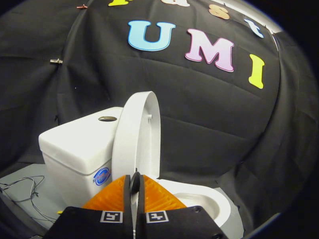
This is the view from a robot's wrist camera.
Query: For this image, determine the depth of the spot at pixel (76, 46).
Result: ~0.655 meters
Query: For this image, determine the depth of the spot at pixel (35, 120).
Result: ~0.602 meters
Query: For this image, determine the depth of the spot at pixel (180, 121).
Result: ~0.822 meters
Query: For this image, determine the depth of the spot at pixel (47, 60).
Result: ~0.521 meters
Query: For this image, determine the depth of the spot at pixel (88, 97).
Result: ~0.778 meters
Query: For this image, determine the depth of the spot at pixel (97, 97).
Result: ~0.782 meters
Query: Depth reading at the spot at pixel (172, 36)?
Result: ~0.688 meters
